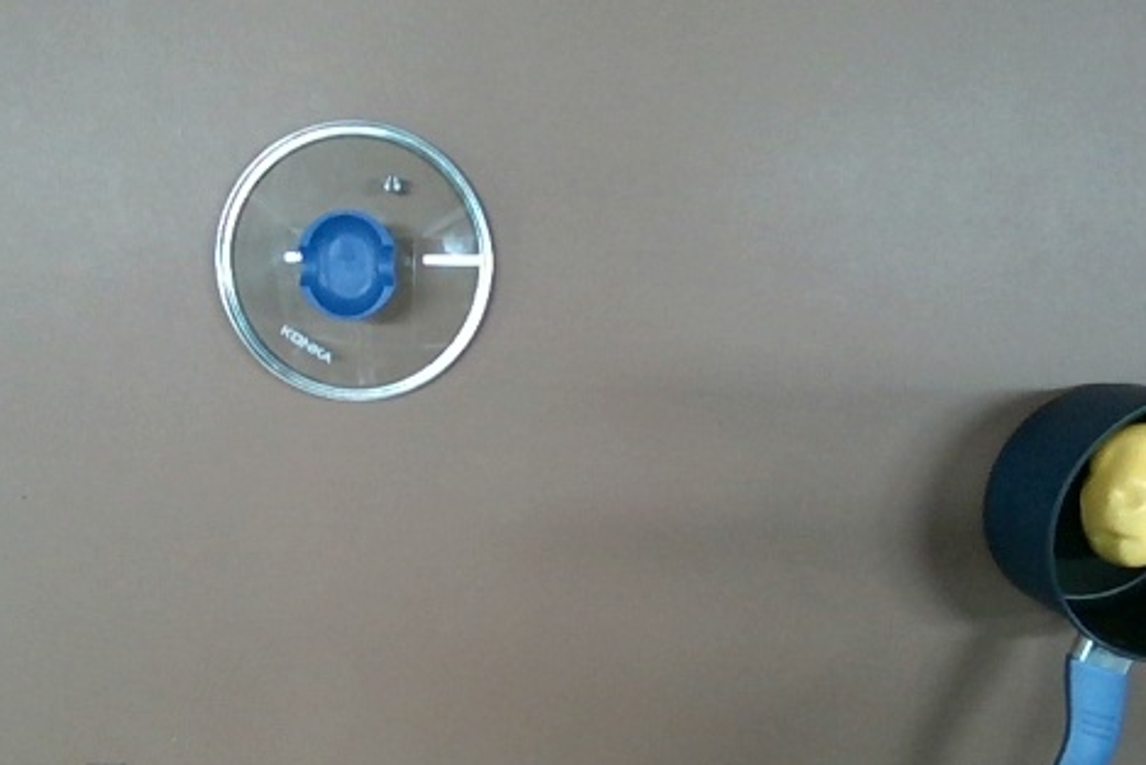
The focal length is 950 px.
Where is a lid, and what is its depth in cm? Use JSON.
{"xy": [353, 248], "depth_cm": 54.1}
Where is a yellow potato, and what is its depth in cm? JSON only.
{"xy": [1139, 499], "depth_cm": 57.4}
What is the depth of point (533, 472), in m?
0.632
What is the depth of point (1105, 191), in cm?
60.4
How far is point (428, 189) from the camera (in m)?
0.591
